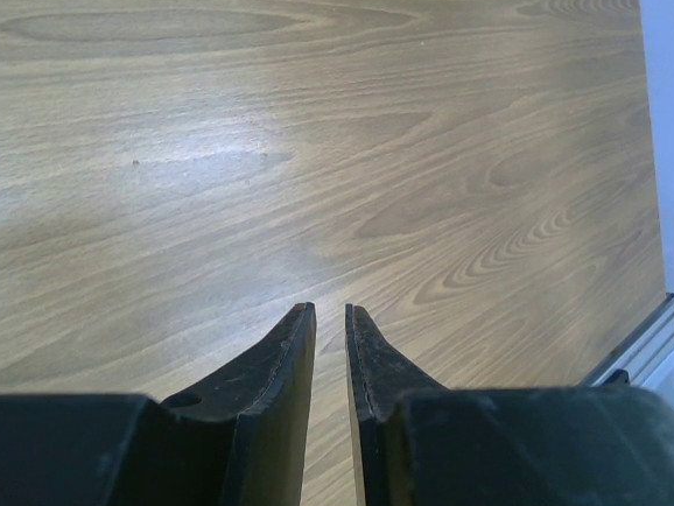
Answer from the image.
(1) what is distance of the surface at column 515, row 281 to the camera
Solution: 432 mm
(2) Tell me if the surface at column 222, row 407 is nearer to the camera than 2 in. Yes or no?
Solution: no
